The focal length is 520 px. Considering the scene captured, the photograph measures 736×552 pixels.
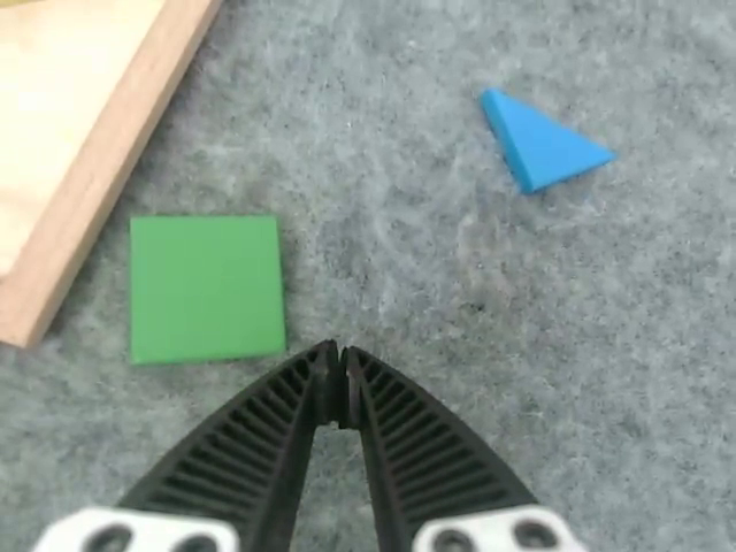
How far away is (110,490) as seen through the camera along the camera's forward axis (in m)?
0.127

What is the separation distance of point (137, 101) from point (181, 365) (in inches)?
2.69

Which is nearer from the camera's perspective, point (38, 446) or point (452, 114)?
point (38, 446)

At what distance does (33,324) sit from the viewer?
12.0 centimetres

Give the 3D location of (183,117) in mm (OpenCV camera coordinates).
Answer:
(-50, -43, 147)

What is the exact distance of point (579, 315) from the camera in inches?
6.62

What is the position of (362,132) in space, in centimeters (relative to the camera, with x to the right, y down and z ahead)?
(0.0, -4.2, 16.0)

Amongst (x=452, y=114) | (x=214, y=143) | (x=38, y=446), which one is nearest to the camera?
(x=38, y=446)

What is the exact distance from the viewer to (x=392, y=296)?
0.502 ft

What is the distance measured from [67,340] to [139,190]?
4.3cm

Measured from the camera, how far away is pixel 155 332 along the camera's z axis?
0.414 ft

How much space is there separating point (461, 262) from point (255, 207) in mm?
64

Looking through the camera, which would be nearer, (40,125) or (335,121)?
(40,125)

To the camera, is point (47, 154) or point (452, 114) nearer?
point (47, 154)

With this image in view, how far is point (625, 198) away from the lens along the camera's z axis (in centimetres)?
18.0

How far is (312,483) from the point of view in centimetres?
13.8

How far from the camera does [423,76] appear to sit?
168 millimetres

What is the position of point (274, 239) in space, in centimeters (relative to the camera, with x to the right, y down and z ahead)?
(-2.3, -0.8, 13.7)

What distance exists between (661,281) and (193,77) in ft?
0.538

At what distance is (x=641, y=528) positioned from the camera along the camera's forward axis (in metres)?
0.161

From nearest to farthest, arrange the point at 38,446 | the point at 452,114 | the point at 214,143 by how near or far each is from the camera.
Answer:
the point at 38,446, the point at 214,143, the point at 452,114

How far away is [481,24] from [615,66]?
53 millimetres
